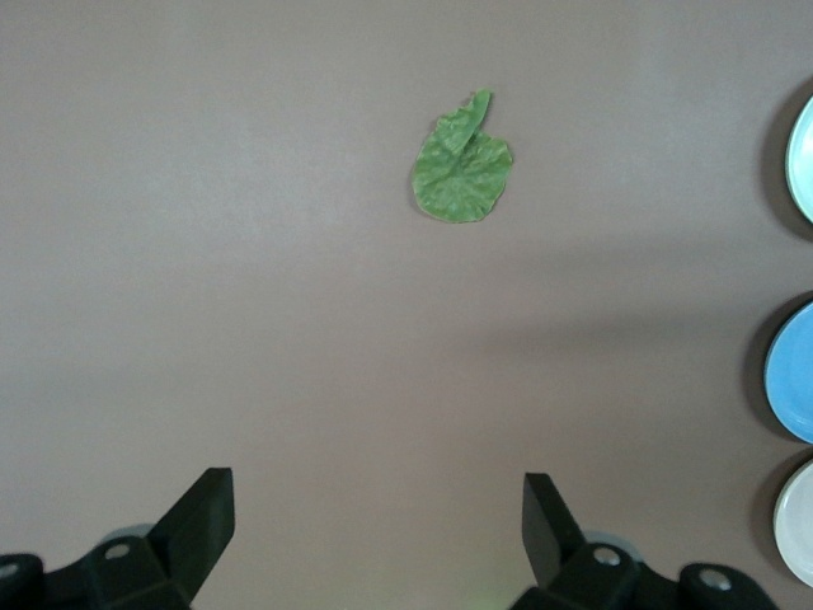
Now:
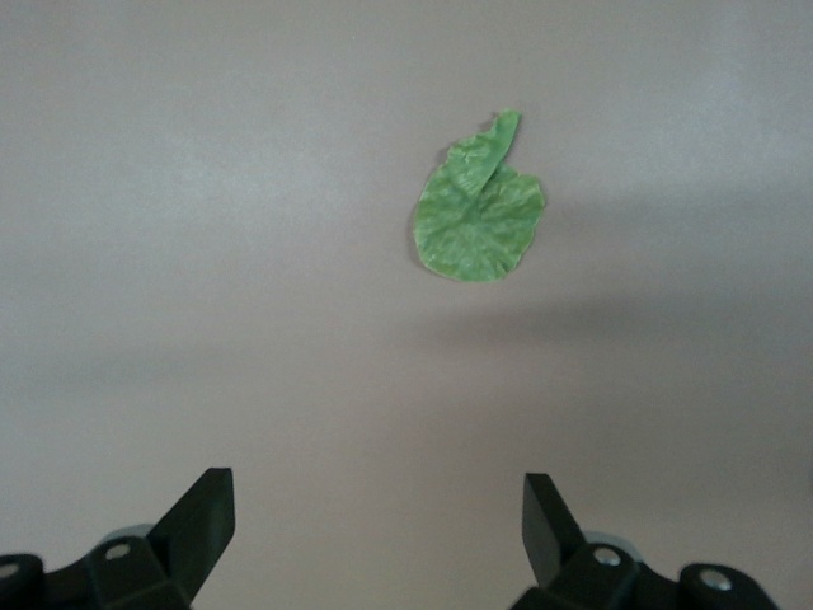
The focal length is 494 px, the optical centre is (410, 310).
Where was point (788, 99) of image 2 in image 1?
[695, 78]
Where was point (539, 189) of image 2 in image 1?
[507, 149]
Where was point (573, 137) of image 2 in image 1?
[533, 110]
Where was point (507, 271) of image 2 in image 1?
[484, 213]
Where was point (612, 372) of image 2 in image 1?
[571, 295]
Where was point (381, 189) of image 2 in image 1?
[387, 152]
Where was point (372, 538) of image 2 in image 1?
[383, 434]
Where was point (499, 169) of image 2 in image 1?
[476, 134]
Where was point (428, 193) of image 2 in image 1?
[423, 154]
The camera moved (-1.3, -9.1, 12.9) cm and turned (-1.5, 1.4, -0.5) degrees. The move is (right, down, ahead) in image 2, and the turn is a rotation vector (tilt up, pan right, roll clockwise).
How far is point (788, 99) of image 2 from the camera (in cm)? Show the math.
In image 1: (695, 78)
Lens distortion: small
With the camera's turn undone = (695, 78) rotated by (1.5, -1.4, 0.5) degrees = (685, 68)
Parallax in x = 685 - 788 = -103 px
Pixels from centre = 685 - 410 = 275 px
Depth = (focal length * move right - pixels from centre * move ahead) / parallax = (494 * (-1.3) - 275 * 12.9) / (-103) = (-642.2 - 3547.5) / (-103) = -4189.7 / (-103) = 40.7 cm
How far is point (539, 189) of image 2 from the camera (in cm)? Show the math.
In image 1: (507, 149)
Lens distortion: small
With the camera's turn undone = (507, 149) rotated by (1.5, -1.4, 0.5) degrees = (497, 136)
Parallax in y = 136 - 189 = -53 px
Pixels from centre = 136 - 310 = -174 px
Depth = (focal length * move down - pixels from centre * move ahead) / parallax = (494 * (-9.1) - (-174) * 12.9) / (-53) = (-4495.4 - (-2244.6)) / (-53) = -2250.8 / (-53) = 42.5 cm
